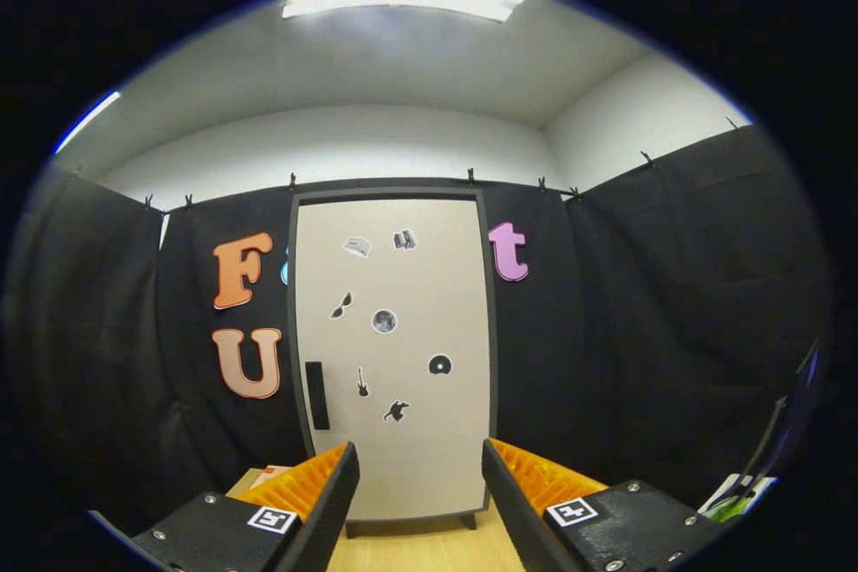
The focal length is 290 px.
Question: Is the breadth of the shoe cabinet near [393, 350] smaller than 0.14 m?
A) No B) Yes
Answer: A) No

